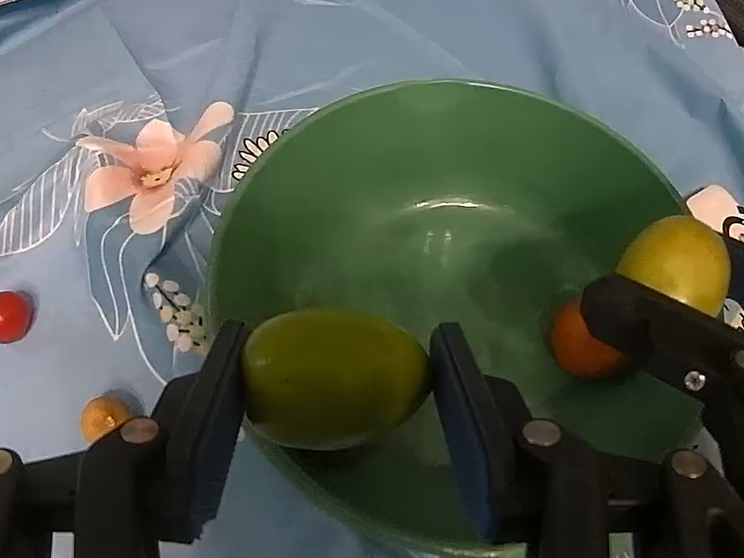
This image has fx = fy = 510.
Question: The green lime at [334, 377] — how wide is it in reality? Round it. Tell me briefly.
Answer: To fit around the green lime at [334, 377], the fingers should spread 4 centimetres.

